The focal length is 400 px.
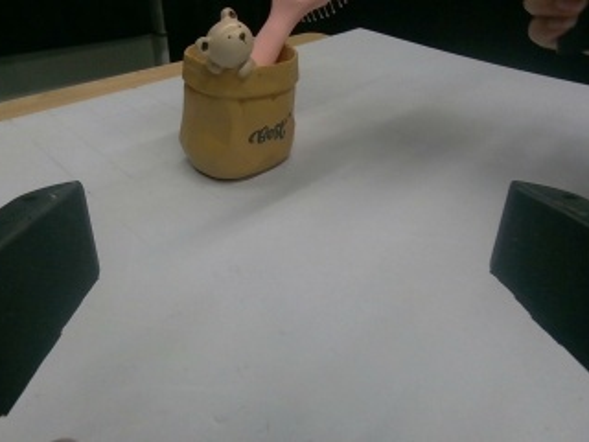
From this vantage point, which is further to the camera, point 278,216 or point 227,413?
point 278,216

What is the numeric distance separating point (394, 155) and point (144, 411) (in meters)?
0.260

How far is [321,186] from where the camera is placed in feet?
0.935

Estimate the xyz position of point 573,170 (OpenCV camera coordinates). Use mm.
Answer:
(224, -41, 331)

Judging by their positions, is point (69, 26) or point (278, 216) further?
point (69, 26)

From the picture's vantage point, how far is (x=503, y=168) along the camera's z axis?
0.326 meters

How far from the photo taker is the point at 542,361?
0.185 m

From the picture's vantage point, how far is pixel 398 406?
0.532 feet

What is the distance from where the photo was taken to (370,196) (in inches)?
11.07

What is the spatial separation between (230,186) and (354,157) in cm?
10.6

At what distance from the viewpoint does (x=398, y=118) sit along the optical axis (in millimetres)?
389

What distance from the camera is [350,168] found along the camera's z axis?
30.8 centimetres

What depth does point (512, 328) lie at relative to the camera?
199 mm

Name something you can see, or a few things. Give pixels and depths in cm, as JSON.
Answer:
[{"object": "cup", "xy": [240, 118], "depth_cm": 25.4}]

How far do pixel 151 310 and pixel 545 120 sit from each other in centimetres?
41.4

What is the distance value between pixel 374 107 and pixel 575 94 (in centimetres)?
25.8

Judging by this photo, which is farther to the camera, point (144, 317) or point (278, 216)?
point (278, 216)

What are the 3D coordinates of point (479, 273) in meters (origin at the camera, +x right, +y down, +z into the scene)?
(0.103, 0.029, 0.227)
